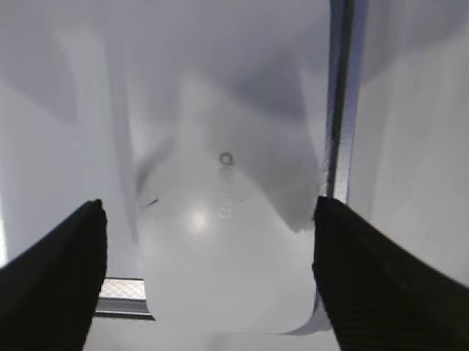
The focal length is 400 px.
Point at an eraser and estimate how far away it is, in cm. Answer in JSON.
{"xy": [226, 139], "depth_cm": 13.4}
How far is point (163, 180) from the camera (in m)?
0.14
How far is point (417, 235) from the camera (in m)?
0.18
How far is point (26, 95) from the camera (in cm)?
16.8
